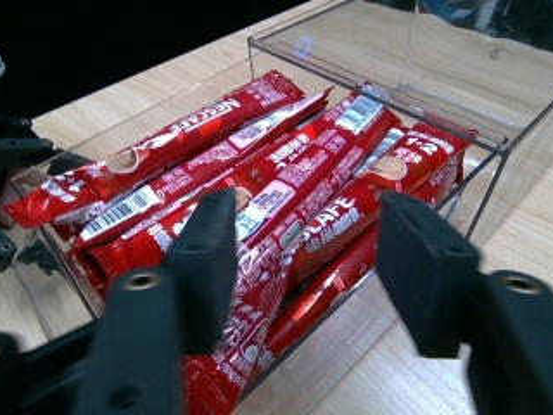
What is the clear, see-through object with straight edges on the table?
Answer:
A transparent plastic box
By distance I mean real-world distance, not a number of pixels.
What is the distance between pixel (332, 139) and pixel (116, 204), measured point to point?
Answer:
around 95 mm
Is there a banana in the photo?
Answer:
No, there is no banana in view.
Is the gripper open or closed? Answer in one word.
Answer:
Open
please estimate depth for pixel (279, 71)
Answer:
around 214 mm
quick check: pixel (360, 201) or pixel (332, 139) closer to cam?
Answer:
pixel (360, 201)
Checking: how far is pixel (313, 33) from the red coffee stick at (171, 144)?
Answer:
around 146 mm
